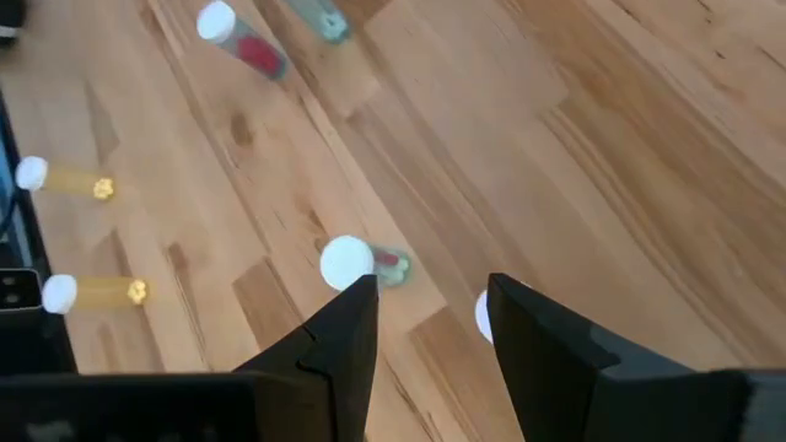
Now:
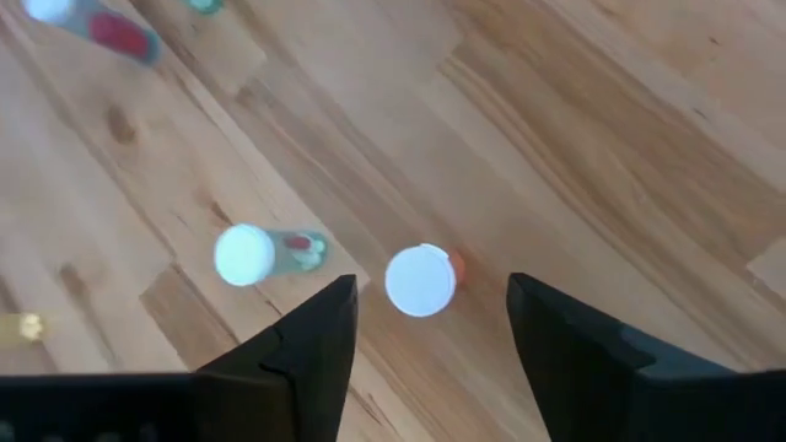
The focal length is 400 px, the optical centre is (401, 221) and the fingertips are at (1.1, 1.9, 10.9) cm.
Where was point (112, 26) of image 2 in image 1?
[255, 47]
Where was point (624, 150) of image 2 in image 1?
[724, 223]
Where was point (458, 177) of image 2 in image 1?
[545, 219]
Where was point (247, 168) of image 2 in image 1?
[347, 183]
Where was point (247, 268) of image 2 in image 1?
[347, 275]
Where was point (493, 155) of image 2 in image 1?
[584, 206]
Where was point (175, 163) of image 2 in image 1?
[283, 170]
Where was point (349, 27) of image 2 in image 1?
[460, 70]
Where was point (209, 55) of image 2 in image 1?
[329, 80]
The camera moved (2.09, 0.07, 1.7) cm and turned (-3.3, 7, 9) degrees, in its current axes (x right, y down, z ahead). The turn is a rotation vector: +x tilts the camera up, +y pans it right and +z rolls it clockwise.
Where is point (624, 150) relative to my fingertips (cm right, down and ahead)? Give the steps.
In image 1: (724, 223)
Lens distortion: small
With the camera's turn undone = (724, 223) rotated by (3.3, -7, -9) degrees = (647, 158)
Disparity in x = 647 − 624 = 23 px
Pixels from centre = 647 − 401 = 246 px
Depth = (focal length × move right − pixels from centre × move ahead) ÷ disparity = (400 × 2.09 − 246 × 1.7) ÷ 23 = (836 − 418.2) ÷ 23 = 417.8 ÷ 23 = 18.2 cm
Right of the camera = (x − centre x) × depth ÷ focal length = (624 − 401) × 18.2 ÷ 400 = 10.1 cm
Down from the camera = (y − centre y) × depth ÷ focal length = (150 − 221) × 18.2 ÷ 400 = -3.2 cm
Offset = (right, down, depth) − fingertips = (10.1, -3.2, 18.2) − (1.1, 1.9, 10.9) = (9.0, -5.1, 7.3) cm
Is that point where the fingertips would close? no
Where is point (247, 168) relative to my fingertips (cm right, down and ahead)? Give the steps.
In image 1: (347, 183)
Lens distortion: small
With the camera's turn undone = (347, 183) rotated by (3.3, -7, -9) degrees = (288, 172)
Disparity in x = 288 − 247 = 41 px
Pixels from centre = 288 − 401 = -113 px
Depth = (focal length × move right − pixels from centre × move ahead) ÷ disparity = (400 × 2.09 − (-113) × 1.7) ÷ 41 = (836 − (-192.1)) ÷ 41 = 1028.1 ÷ 41 = 25.1 cm
Right of the camera = (x − centre x) × depth ÷ focal length = (247 − 401) × 25.1 ÷ 400 = -9.7 cm
Down from the camera = (y − centre y) × depth ÷ focal length = (168 − 221) × 25.1 ÷ 400 = -3.3 cm
Offset = (right, down, depth) − fingertips = (-9.7, -3.3, 25.1) − (1.1, 1.9, 10.9) = (-10.8, -5.2, 14.2) cm
Is that point where the fingertips would close? no
